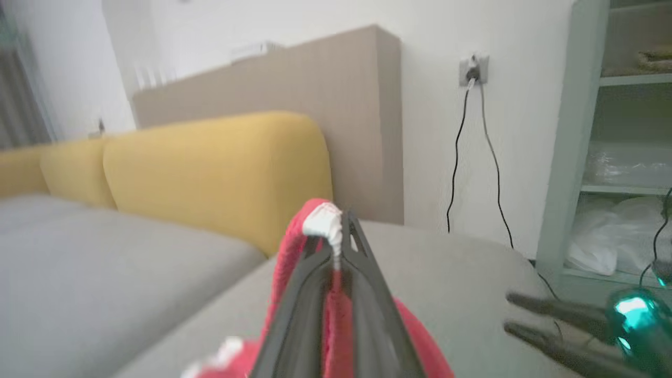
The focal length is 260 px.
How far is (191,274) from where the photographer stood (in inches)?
23.43

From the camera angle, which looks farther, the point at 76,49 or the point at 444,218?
the point at 76,49

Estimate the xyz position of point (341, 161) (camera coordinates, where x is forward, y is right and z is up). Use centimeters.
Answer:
(92.7, 2.2, 13.8)

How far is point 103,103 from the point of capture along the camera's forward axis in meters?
1.650

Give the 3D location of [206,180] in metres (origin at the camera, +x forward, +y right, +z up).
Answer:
(0.830, -0.418, 0.063)

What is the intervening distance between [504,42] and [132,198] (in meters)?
1.619

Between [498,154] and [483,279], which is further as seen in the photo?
[498,154]

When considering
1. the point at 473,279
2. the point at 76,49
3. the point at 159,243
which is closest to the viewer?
the point at 473,279

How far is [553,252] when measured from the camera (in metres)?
0.792

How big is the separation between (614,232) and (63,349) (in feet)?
4.325

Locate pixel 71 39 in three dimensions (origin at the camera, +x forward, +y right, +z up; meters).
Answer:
(1.585, -1.755, 1.071)

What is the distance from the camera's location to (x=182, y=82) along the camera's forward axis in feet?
3.925

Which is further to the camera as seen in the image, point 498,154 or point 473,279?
point 498,154

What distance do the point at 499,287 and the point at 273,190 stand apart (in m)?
0.563

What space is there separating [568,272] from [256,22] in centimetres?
156.0

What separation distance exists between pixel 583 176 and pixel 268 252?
0.971m

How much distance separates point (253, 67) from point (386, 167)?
0.627 meters

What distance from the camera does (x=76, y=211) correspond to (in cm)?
122.3

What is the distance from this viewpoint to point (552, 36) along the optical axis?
735 millimetres

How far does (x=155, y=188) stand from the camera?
40.64 inches

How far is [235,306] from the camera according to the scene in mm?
432

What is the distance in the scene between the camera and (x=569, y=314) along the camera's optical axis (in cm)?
20.6

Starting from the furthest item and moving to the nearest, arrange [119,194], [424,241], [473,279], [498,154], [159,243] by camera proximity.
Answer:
[119,194] > [498,154] > [159,243] > [424,241] > [473,279]
